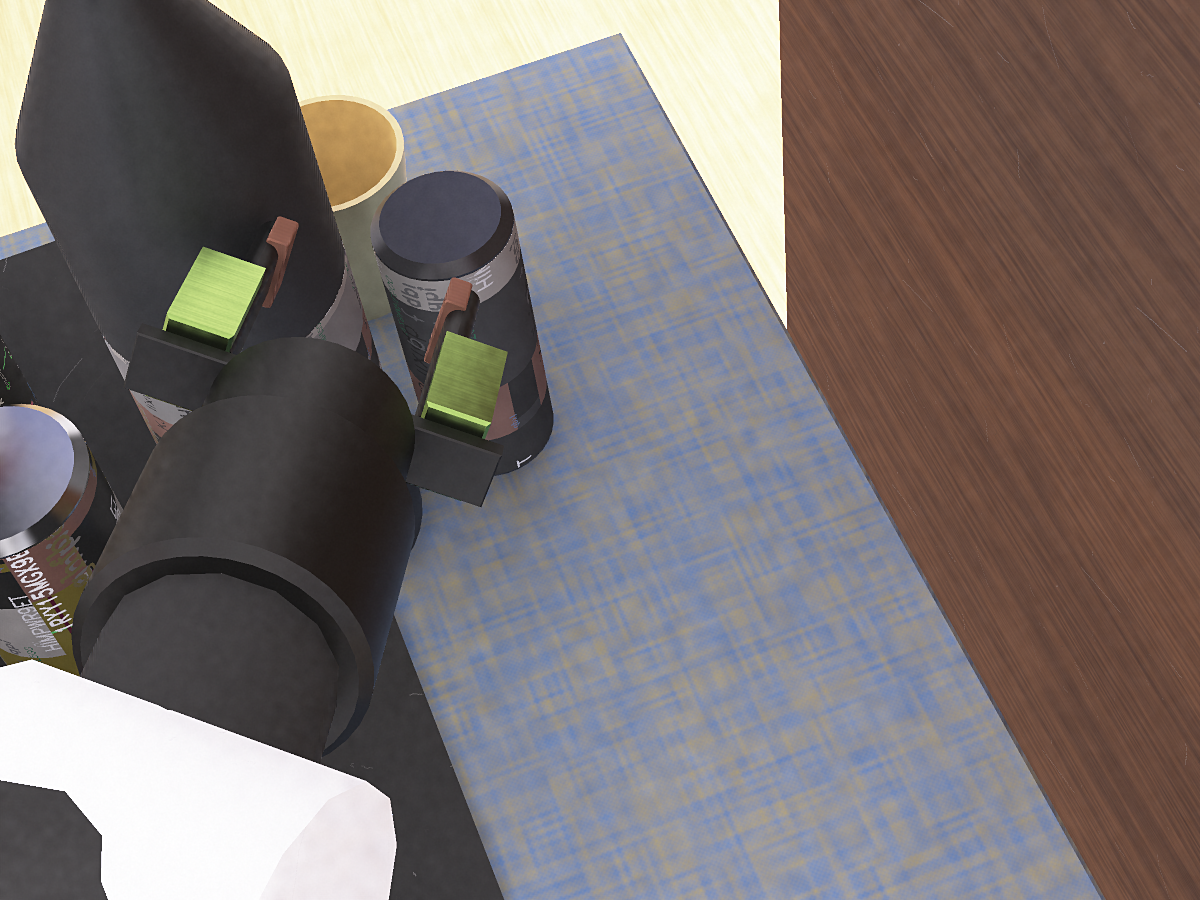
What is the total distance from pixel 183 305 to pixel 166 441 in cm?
6.6

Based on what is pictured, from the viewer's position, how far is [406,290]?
693mm

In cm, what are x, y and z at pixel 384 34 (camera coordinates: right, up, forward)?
(-21.2, 40.9, 187.6)

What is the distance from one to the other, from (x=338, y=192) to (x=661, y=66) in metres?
1.015

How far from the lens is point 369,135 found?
818 mm

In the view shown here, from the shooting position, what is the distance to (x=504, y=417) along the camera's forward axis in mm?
756

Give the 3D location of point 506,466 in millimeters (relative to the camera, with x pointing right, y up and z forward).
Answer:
(-38, -7, 781)

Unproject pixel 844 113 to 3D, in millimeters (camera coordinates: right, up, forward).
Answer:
(120, 165, 933)

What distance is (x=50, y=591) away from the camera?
26.23 inches

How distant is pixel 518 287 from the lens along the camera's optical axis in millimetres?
713

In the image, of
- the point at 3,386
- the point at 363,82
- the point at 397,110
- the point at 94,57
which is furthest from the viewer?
the point at 363,82

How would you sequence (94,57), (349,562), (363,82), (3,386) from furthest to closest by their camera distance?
(363,82) > (3,386) > (94,57) > (349,562)

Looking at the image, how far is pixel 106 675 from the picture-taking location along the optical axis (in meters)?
0.403

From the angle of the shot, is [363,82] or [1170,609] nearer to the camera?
[1170,609]

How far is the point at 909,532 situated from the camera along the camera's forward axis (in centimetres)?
108.1

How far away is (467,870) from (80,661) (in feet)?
0.903

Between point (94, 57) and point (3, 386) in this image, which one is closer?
point (94, 57)

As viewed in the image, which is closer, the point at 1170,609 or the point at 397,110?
the point at 1170,609

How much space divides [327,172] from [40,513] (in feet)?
0.813

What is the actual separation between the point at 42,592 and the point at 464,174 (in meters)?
0.213

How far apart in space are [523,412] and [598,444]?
46mm

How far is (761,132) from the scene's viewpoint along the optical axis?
175.2 centimetres

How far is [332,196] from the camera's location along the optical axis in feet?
2.776
